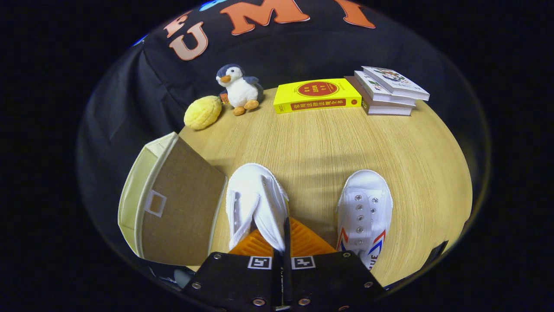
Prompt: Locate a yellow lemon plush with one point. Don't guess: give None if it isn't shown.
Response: [203, 112]

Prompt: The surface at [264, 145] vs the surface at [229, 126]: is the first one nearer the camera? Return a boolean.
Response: True

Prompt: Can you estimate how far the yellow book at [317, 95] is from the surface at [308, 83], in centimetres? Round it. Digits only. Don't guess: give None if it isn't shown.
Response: 12

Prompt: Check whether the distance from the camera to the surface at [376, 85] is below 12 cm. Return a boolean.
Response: False

